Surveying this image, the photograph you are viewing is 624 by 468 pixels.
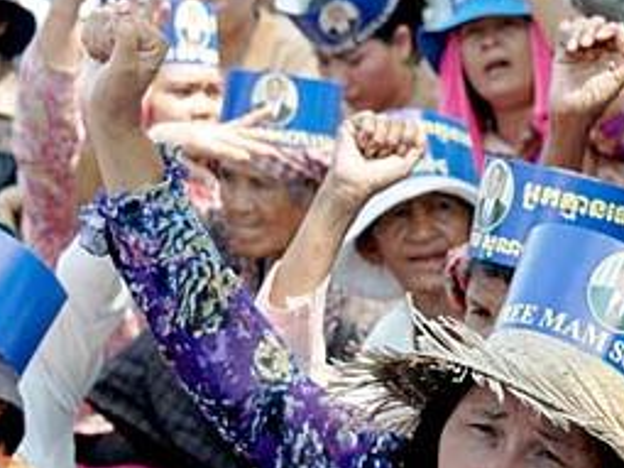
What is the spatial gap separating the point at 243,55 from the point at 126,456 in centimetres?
247

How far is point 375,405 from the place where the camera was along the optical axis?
4.22 metres

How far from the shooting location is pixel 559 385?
3934mm

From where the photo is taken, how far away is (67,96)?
673 centimetres

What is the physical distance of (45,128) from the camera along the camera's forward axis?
22.0ft

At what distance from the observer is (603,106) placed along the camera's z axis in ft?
18.5

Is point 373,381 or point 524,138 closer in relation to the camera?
point 373,381

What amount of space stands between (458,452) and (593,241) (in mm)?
384

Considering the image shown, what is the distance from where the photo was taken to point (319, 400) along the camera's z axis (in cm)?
426

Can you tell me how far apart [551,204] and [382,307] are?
0.88 m

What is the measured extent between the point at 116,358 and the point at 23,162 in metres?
0.60

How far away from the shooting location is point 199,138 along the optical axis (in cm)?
610

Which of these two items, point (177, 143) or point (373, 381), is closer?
point (373, 381)

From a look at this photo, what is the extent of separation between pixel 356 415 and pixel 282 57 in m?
4.42

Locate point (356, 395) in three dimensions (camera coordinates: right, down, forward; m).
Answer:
(0.06, 0.22, 4.27)

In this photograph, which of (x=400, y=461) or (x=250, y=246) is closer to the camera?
(x=400, y=461)

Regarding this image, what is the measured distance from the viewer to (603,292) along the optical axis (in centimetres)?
417

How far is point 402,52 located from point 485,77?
1.33ft

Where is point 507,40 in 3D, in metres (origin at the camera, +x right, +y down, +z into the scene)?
(0.48, -0.47, 7.69)

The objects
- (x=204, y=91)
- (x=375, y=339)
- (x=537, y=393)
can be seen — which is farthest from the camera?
(x=204, y=91)

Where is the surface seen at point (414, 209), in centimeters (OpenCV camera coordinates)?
(21, -5, 633)

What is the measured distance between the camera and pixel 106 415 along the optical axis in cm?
631

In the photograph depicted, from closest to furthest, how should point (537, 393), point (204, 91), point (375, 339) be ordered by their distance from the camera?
point (537, 393), point (375, 339), point (204, 91)
